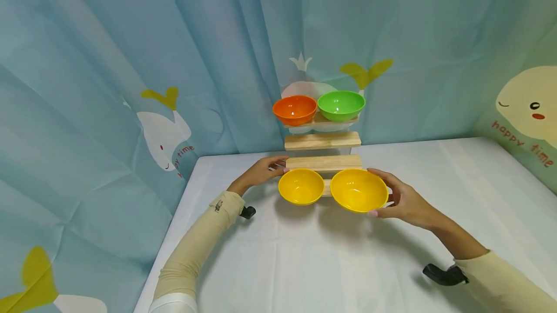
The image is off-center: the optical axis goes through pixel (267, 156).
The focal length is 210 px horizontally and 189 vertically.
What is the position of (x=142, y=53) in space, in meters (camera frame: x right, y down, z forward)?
(-0.304, -0.277, 0.501)

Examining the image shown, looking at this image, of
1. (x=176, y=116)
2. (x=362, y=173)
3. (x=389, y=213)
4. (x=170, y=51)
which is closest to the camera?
(x=389, y=213)

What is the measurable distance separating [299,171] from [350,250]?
236 mm

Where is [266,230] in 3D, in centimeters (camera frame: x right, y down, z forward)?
(-0.4, 22.1, 55.6)

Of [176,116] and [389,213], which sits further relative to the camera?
[176,116]

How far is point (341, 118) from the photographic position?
1.712 ft

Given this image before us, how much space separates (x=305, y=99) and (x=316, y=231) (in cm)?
38.7

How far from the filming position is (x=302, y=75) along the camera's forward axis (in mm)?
516

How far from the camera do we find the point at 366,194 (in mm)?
445

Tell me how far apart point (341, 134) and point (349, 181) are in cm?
17.1

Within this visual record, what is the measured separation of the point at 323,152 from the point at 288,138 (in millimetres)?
188

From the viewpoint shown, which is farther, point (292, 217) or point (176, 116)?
point (176, 116)

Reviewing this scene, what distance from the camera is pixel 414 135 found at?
66.9 centimetres

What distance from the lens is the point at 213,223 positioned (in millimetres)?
432

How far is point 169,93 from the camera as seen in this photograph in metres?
0.600

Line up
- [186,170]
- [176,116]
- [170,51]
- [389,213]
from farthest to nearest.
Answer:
1. [186,170]
2. [176,116]
3. [170,51]
4. [389,213]

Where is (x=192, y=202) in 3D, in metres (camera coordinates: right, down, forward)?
(-0.243, 0.166, 0.668)

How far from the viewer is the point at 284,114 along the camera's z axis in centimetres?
55.8

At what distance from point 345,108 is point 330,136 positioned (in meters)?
0.088

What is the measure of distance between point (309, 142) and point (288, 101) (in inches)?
5.43

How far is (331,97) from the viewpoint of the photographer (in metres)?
0.524

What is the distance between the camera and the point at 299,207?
58.7 centimetres
